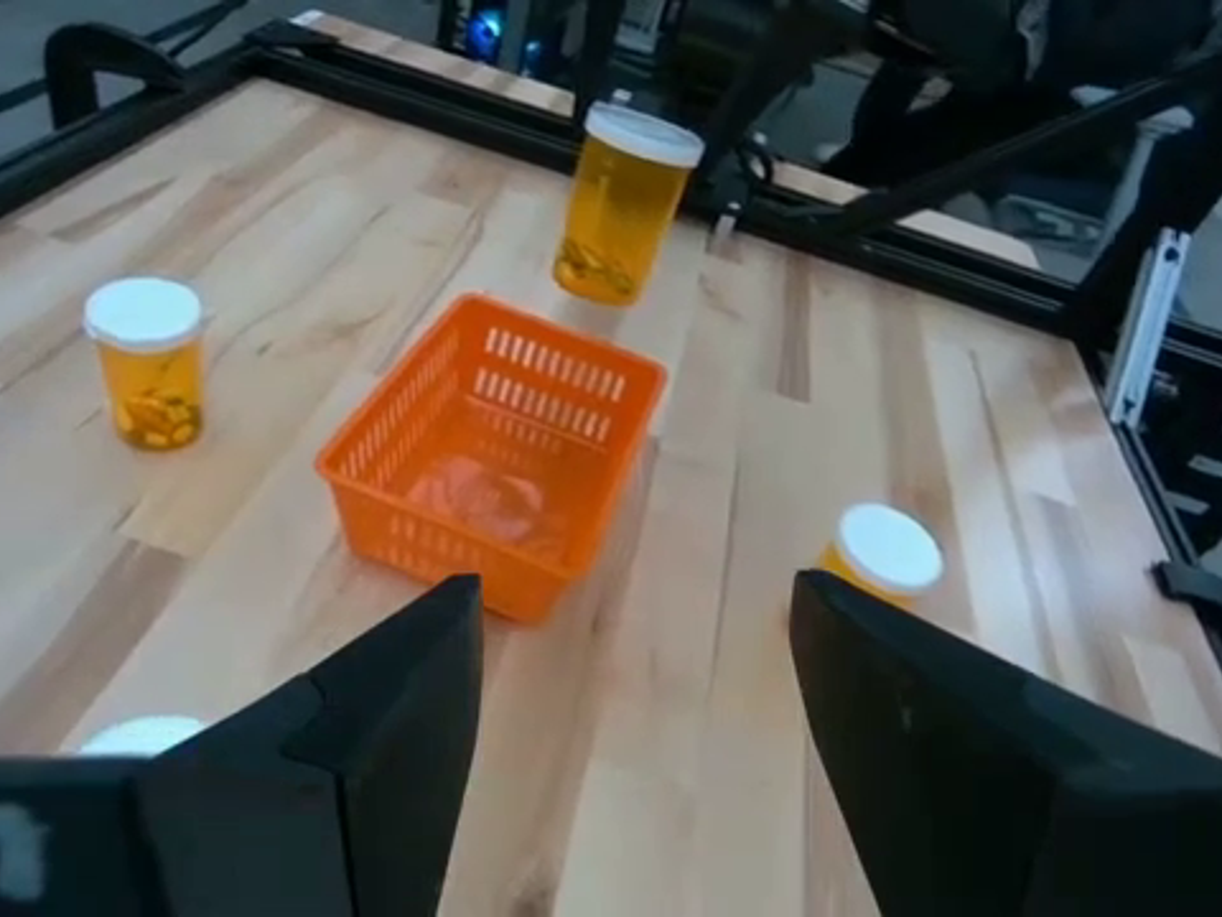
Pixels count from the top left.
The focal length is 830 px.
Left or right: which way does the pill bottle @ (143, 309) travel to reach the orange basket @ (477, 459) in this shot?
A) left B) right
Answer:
B) right
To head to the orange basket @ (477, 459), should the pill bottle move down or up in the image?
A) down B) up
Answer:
A) down
